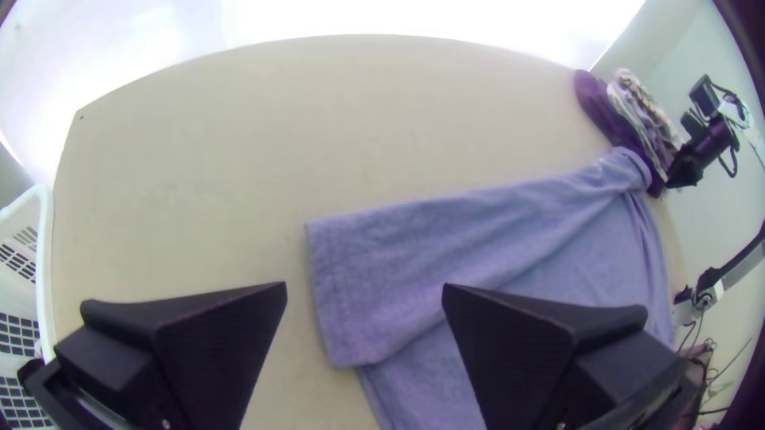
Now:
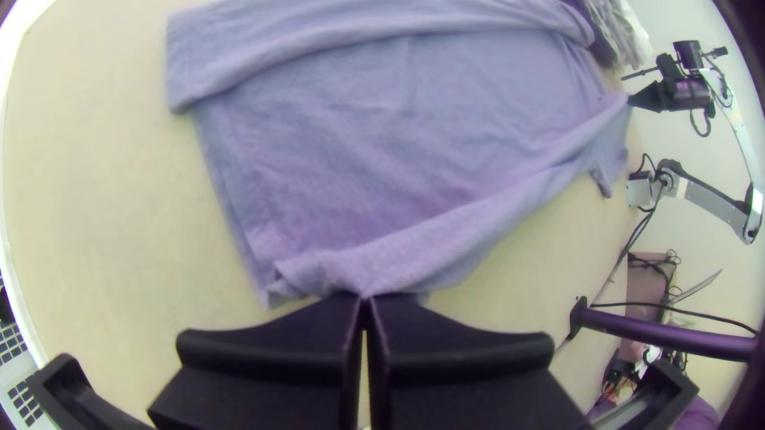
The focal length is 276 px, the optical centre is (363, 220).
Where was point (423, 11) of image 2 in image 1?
[548, 227]
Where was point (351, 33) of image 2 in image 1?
[503, 275]
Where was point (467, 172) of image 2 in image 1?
hidden
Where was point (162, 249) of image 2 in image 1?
out of view
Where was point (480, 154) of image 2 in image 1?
hidden
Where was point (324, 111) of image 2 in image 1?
hidden
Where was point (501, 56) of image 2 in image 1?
[595, 251]
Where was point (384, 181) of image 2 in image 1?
hidden
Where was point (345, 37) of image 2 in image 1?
[499, 282]
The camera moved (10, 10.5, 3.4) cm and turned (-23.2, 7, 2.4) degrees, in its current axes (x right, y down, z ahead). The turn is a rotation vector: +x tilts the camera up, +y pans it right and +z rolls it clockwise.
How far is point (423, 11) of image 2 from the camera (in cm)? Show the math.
Same point in image 1: (548, 227)
Lens distortion: too large to triangulate
Depth by eye ≈ 20.6 cm
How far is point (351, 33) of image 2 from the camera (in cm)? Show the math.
Same point in image 1: (503, 275)
Lens distortion: too large to triangulate
Depth by eye ≈ 18.3 cm
